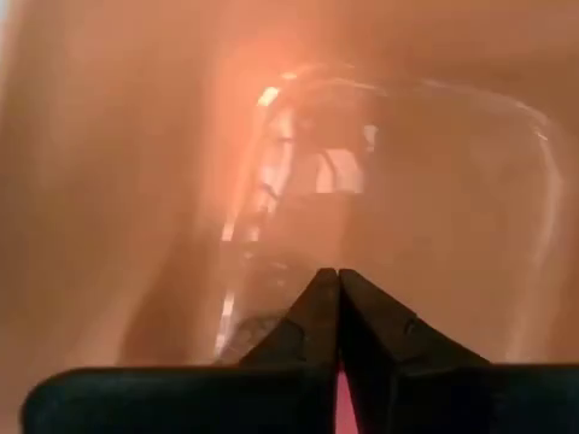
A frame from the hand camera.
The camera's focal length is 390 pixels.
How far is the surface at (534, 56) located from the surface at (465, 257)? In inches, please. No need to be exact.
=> 3 inches.
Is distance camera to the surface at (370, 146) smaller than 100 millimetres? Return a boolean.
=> False
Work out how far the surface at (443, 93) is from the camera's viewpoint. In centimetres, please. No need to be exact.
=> 17 centimetres.
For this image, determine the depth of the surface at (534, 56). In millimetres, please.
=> 145 millimetres.
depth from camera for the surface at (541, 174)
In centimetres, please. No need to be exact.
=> 17 centimetres.
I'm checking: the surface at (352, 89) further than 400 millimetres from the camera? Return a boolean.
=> False
